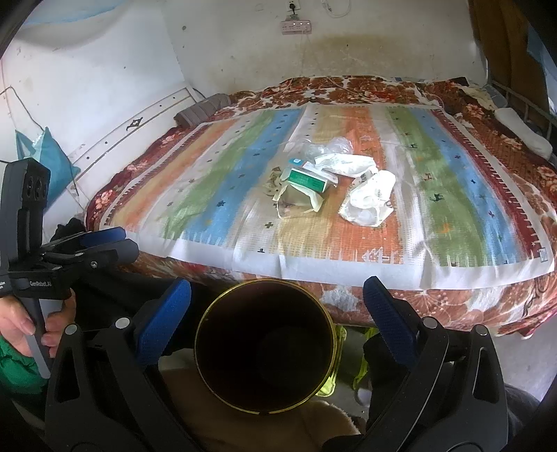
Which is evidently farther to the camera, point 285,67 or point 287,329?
point 285,67

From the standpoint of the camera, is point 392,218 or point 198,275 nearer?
point 392,218

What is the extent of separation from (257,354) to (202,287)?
23.0 cm

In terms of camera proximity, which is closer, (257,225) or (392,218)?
(392,218)

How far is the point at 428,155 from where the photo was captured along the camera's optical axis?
46.2cm

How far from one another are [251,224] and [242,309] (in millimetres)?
184

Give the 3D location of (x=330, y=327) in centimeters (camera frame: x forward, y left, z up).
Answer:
(29.0, -8.3, -16.2)

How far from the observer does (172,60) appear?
1.192 meters

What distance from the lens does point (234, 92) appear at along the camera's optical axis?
54.10 inches

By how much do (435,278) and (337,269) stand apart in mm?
166

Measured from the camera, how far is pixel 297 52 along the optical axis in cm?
102.5

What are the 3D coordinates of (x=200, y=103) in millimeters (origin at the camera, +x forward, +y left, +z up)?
(1291, 537, 834)

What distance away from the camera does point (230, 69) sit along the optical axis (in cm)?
123.6

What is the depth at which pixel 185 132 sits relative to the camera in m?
1.139

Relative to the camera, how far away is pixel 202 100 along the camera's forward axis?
52.81 inches

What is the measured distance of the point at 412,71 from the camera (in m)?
0.829

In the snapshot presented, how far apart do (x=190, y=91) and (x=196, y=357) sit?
176.2 centimetres

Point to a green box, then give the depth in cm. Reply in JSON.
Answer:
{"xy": [306, 179], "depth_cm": 38.5}
